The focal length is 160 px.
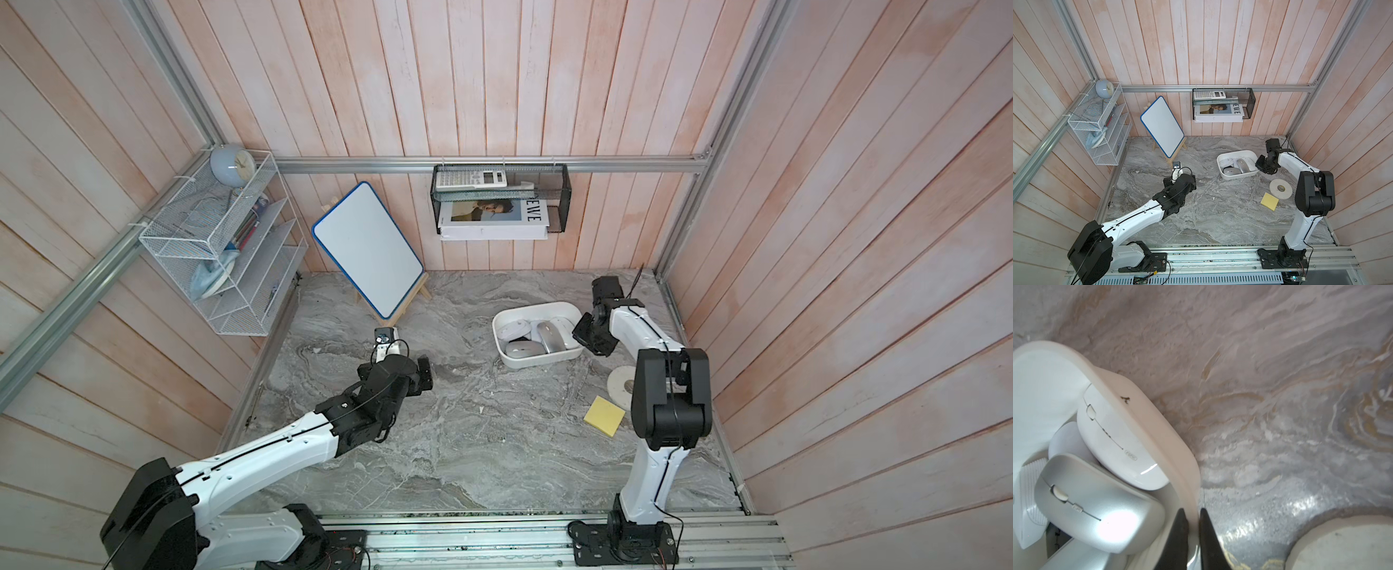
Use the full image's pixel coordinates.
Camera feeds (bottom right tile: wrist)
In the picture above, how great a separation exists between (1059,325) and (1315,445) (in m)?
0.264

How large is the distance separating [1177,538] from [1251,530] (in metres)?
0.107

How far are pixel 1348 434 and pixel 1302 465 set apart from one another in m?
0.037

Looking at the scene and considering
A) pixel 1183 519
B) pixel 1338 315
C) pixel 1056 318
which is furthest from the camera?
pixel 1056 318

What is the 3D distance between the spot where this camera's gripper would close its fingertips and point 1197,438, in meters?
0.065

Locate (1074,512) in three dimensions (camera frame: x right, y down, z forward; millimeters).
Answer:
(-97, 60, 116)

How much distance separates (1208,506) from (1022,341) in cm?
26.8

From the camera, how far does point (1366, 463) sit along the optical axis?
0.124m

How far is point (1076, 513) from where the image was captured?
0.380ft

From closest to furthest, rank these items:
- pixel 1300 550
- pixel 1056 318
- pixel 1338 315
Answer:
1. pixel 1338 315
2. pixel 1300 550
3. pixel 1056 318

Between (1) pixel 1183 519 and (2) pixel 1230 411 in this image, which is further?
(2) pixel 1230 411

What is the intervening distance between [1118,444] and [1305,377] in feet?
0.490

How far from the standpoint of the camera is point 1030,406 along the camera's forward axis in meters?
0.125

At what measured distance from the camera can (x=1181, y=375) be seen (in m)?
0.140

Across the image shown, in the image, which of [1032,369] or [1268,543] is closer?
[1032,369]

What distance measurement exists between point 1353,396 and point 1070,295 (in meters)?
0.260

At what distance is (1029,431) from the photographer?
0.141 meters

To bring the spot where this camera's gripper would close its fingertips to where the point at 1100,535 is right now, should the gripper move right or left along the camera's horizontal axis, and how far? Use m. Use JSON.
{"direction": "left", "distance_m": 0.074}

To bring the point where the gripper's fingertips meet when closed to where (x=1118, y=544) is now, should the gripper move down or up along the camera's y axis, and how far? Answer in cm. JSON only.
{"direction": "down", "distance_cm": 3.6}

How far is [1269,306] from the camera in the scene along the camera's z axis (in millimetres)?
119

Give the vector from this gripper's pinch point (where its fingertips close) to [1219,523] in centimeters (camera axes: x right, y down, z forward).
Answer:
(2.0, 3.7, 6.0)

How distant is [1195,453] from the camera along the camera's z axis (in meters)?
0.149

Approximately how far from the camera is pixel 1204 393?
5.45 inches

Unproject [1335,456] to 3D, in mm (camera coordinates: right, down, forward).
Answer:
(100, 20, 127)

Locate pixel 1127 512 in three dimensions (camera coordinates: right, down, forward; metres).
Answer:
(-0.058, 0.061, 0.120)

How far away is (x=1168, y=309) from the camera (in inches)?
5.23
